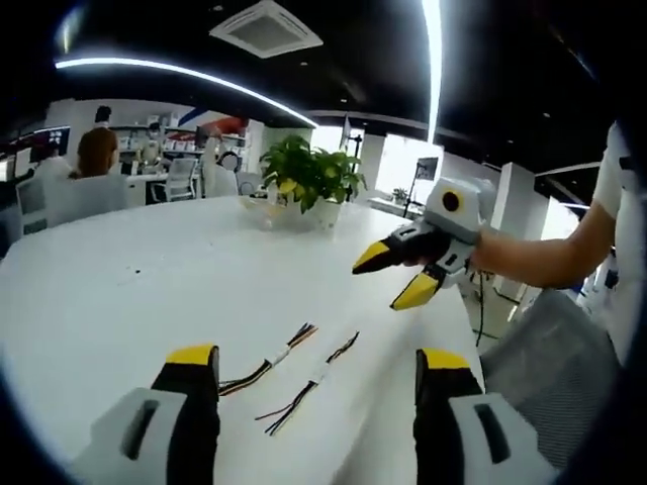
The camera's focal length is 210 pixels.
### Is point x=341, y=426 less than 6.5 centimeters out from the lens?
no

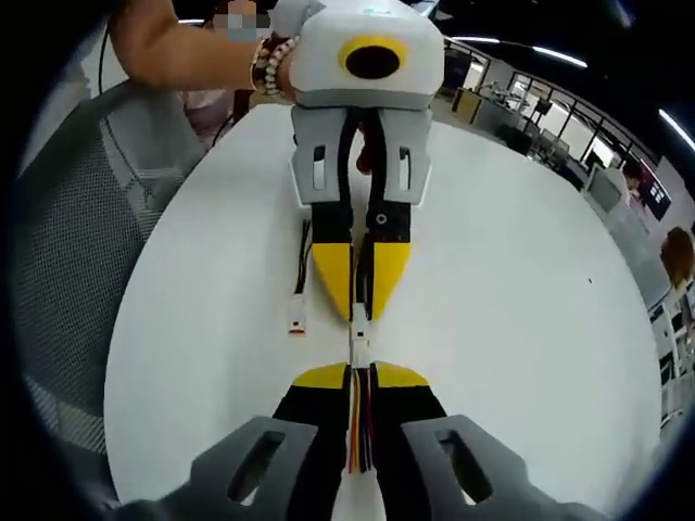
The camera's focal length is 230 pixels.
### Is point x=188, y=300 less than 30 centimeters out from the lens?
yes

